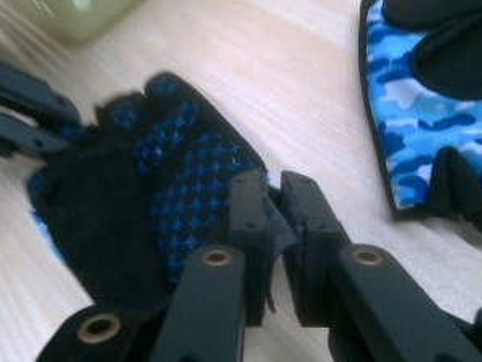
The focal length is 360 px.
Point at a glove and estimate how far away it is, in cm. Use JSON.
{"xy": [129, 194], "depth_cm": 13.4}
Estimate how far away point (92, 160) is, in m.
0.142
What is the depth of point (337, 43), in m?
0.167
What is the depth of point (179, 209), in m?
0.120
